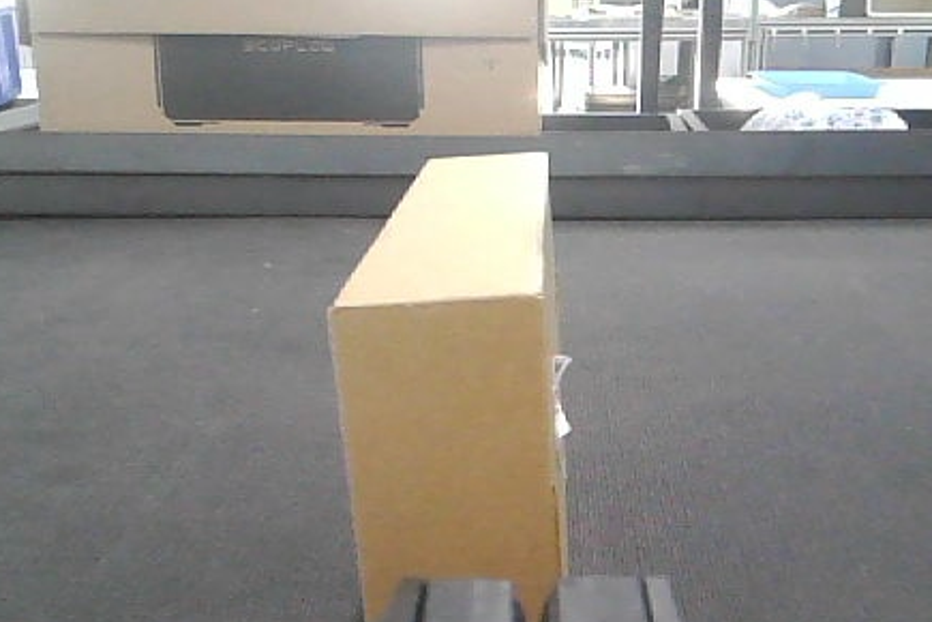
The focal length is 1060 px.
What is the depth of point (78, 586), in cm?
42.1
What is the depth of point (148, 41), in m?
0.984
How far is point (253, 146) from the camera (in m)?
0.982
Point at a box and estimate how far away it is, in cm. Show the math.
Location: (444, 316)
Endpoints: (339, 401), (553, 390)
Apparent size = sqrt((553 - 339)**2 + (401 - 390)**2) = 214 px
Real size ~ 5.9 cm
Distance from the camera = focal length * real size / apparent size = 1060 * 5.9 / 214 = 29.2 cm
